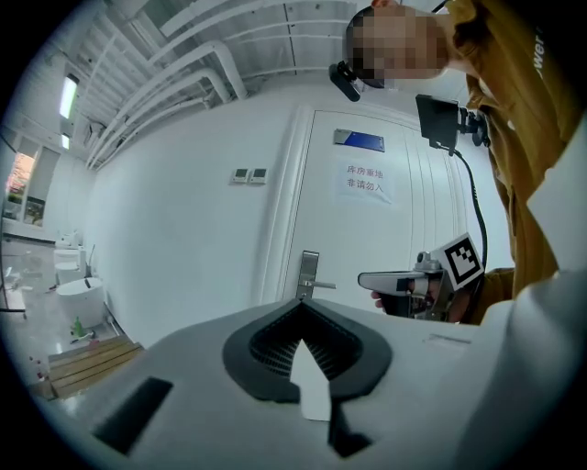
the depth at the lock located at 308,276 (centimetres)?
It's 60.4cm away.
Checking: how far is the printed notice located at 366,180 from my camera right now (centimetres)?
I'd estimate 62.4cm.
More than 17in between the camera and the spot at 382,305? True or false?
false
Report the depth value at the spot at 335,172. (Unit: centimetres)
Its depth is about 64.7cm.
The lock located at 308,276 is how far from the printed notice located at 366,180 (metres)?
Estimated: 0.548m.
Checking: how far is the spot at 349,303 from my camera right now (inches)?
It's about 22.7in away.
